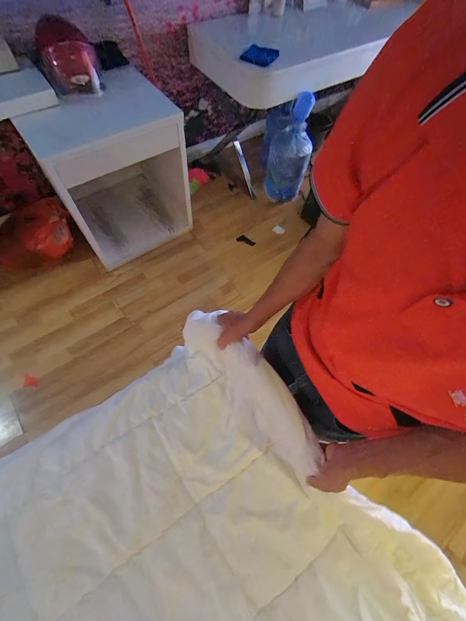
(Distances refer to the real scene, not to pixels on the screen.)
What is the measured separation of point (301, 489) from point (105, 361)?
3.370ft

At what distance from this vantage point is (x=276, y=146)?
1.643 meters

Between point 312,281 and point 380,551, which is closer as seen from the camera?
point 312,281

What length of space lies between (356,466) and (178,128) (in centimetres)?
142.0

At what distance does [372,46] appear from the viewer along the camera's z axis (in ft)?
4.789

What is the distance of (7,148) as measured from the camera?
1.270 metres

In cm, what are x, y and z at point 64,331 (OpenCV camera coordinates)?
(-85.7, 10.5, 137.2)

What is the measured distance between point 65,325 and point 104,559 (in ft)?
3.547

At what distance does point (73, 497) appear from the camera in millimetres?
632

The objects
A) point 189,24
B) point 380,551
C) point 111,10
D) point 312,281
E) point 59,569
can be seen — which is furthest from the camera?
point 189,24

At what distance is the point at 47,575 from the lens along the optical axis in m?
0.576

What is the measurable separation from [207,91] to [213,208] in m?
0.751

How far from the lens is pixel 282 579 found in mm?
613

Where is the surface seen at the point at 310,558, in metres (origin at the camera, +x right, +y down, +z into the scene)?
(0.181, 0.580, 0.631)

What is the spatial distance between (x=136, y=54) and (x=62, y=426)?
173.0 centimetres

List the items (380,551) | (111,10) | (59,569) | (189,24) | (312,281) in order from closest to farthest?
(312,281) < (59,569) < (380,551) < (111,10) < (189,24)

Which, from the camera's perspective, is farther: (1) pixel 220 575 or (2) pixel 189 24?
(2) pixel 189 24

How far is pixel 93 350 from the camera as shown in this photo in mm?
1330

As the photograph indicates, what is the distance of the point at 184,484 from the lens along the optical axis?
664 millimetres

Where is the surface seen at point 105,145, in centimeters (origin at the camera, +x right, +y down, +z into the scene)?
(-48.7, -63.3, 103.4)

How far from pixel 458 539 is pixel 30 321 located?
2.209 meters

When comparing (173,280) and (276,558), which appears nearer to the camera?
(276,558)

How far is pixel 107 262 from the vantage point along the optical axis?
1.654m
